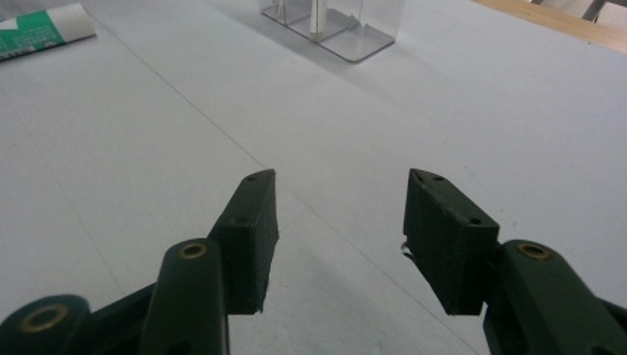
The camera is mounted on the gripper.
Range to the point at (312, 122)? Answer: 216 mm
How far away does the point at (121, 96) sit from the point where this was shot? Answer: 232 mm
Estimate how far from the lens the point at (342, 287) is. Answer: 148 mm
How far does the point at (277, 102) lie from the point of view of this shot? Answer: 228 mm
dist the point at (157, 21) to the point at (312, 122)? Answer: 204 mm
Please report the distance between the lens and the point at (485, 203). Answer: 178 mm
